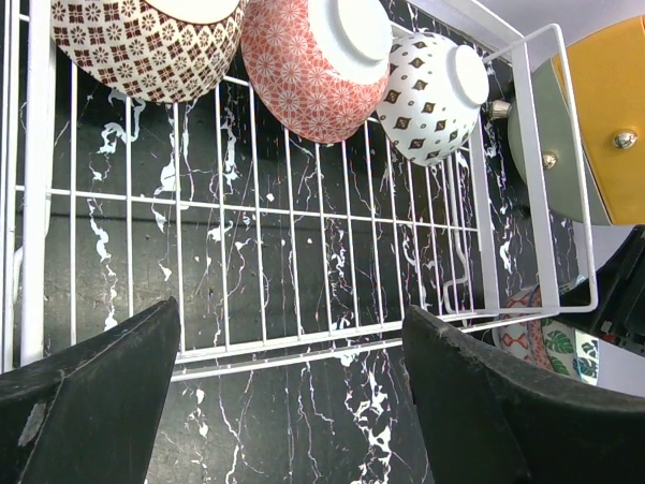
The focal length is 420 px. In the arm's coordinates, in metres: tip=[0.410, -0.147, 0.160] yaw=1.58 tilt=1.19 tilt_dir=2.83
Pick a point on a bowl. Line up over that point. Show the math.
Bowl: at (157, 50)
Spot straight below the gripper: (149, 326)
Offset right in the image: about -0.035 m
Offset up in the image: about 0.126 m
Image right, in the arm's axes = (cos(yaw), sin(yaw)) = (cos(1.58), sin(1.58)) = (-0.009, 1.000)
Image up, in the arm's axes = (-sin(yaw), cos(yaw)) = (-1.000, -0.009)
Move = offset right * image right + offset up * image up = -0.035 * (-0.009, 1.000) + 0.126 * (-1.000, -0.009) = (-0.126, -0.036) m
Target = tip + move = (0.410, -0.147) + (-0.126, -0.036) = (0.284, -0.183) m
Length of the move = sqrt((-0.126)^2 + (-0.036)^2) = 0.131 m
Lined up before moving (within 0.02 m)? 0.131 >= 0.02, so no
